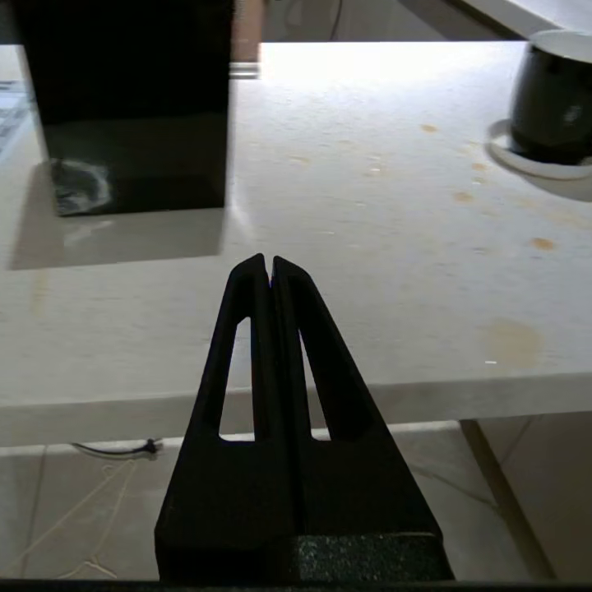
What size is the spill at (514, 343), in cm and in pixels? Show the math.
Physical span ≈ 3.6 cm
Edges: (481, 341), (542, 345)
Span in pixels = √((542 - 481)² + (345 - 341)²) = 61 px
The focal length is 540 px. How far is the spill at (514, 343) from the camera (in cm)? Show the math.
Depth = focal length × physical span / span in pixels = 540 × 3.6 / 61 = 31.9 cm
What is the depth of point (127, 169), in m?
0.39
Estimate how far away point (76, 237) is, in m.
0.39
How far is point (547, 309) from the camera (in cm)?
34.5
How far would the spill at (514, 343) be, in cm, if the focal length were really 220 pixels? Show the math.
Depth = focal length × physical span / span in pixels = 220 × 3.6 / 61 = 13.0 cm
